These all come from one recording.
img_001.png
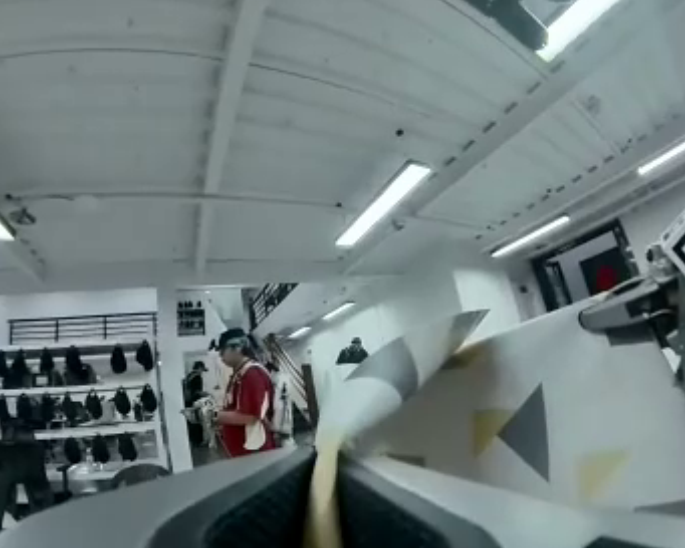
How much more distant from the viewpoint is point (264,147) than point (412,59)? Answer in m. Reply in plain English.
Estimated 0.43 meters.
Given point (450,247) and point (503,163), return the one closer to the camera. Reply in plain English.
Should be point (503,163).
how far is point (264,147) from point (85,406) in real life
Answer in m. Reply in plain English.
It comes to 2.68 meters.
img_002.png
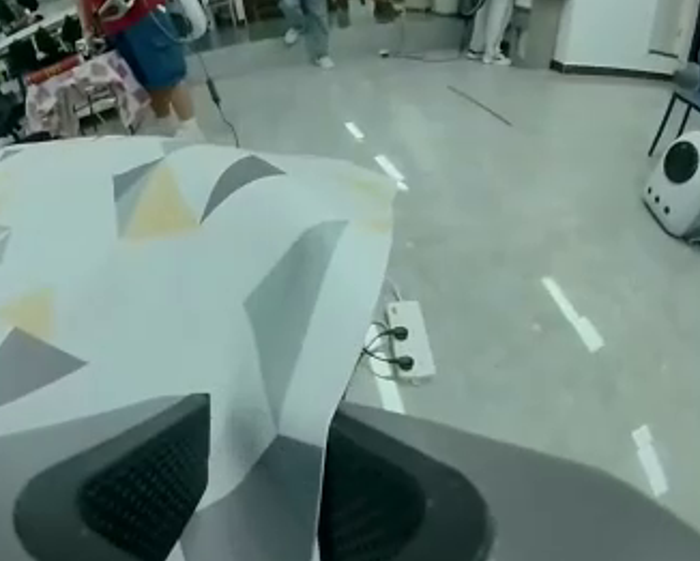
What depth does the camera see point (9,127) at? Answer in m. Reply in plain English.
Close to 1.57 meters.
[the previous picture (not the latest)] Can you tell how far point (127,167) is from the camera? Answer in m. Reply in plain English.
1.85 meters from the camera.
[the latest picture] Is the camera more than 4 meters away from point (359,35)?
no
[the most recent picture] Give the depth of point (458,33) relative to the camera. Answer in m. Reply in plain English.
Its depth is about 3.21 meters.
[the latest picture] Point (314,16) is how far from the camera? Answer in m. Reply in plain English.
2.40 meters or so.
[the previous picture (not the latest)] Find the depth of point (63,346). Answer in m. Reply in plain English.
It's about 2.05 meters away.
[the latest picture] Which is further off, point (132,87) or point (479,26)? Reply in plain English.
Point (479,26) is deeper.
